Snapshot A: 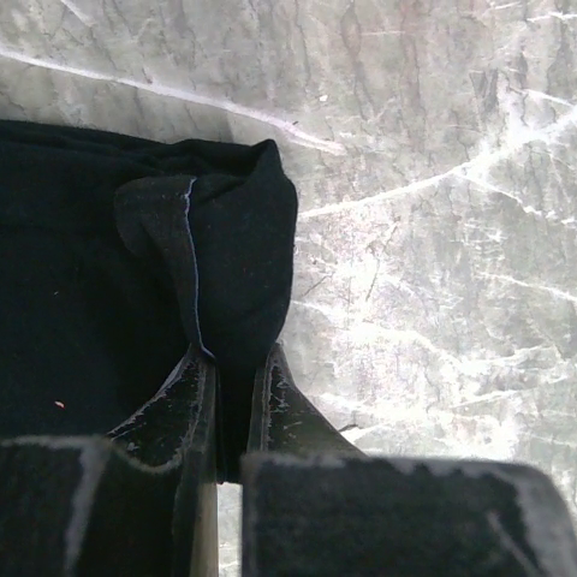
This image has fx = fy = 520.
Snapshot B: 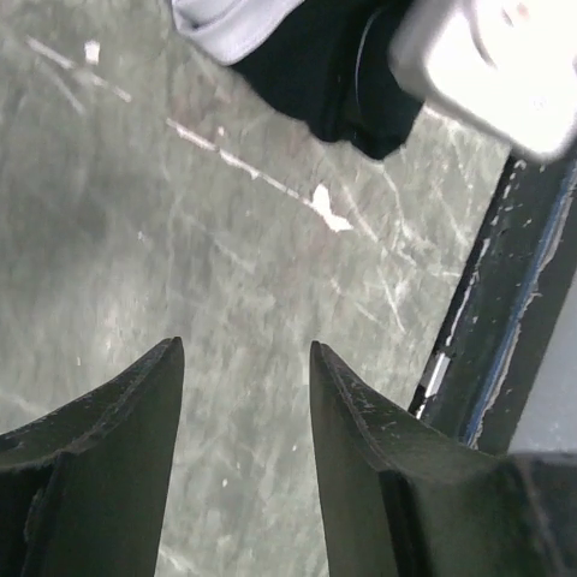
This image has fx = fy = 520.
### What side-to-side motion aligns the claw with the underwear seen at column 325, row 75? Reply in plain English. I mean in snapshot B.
31 millimeters right or so.

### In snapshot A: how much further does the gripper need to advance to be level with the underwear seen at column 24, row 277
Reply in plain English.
5 millimeters from the fingertips.

